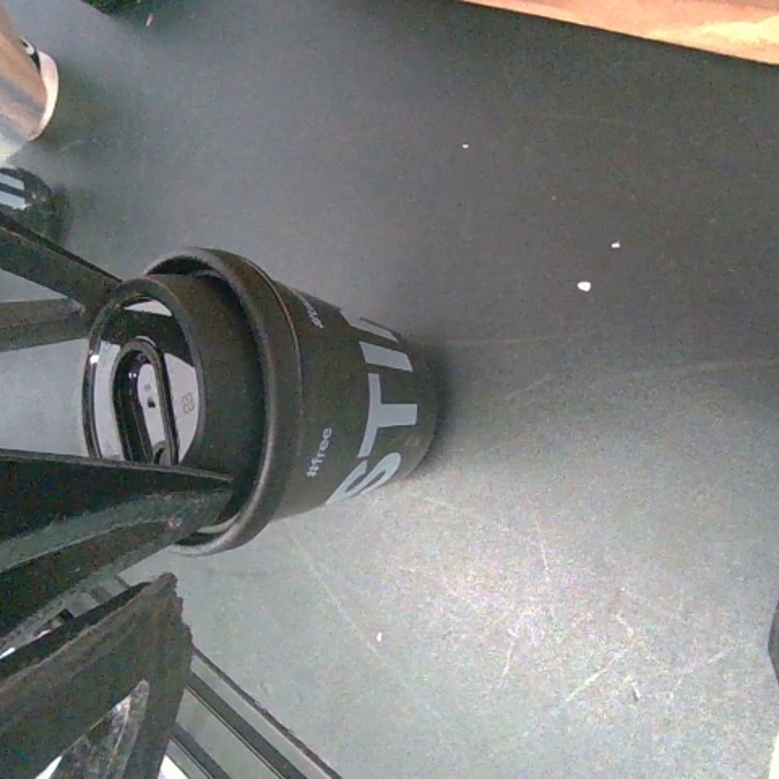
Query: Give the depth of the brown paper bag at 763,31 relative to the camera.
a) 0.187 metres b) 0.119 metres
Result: a
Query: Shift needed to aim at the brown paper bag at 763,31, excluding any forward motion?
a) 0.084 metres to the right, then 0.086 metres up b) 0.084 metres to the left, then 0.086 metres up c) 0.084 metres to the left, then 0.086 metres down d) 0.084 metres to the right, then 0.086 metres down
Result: a
